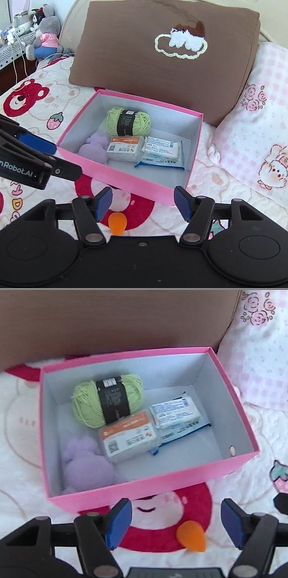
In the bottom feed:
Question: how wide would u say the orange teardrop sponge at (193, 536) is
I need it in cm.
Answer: Approximately 4.5 cm.

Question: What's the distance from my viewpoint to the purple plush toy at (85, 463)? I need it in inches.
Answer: Approximately 13.0 in.

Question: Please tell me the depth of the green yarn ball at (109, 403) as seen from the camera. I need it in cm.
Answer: Approximately 34.4 cm.

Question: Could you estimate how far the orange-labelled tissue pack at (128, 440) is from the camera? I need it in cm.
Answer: Approximately 35.2 cm.

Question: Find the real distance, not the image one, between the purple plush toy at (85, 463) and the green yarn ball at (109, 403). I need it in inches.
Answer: Approximately 3.8 in.

